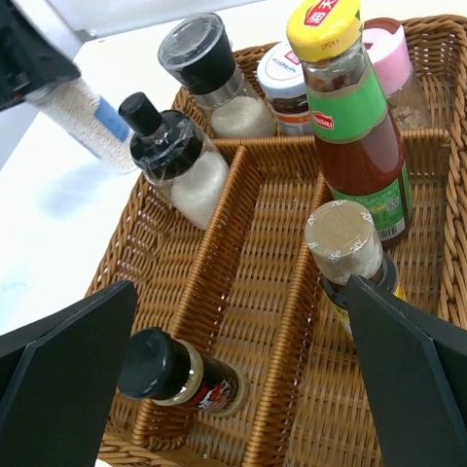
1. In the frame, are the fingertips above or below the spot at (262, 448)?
above
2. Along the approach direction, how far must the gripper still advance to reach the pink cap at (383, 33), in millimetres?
roughly 190 mm
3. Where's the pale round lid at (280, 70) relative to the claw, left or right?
right
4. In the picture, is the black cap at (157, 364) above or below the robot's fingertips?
below
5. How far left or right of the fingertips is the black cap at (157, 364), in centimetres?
4.9 cm to the left
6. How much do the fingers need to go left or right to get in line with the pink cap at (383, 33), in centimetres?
9.5 cm to the right
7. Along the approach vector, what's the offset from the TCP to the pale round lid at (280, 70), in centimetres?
roughly 21.8 cm
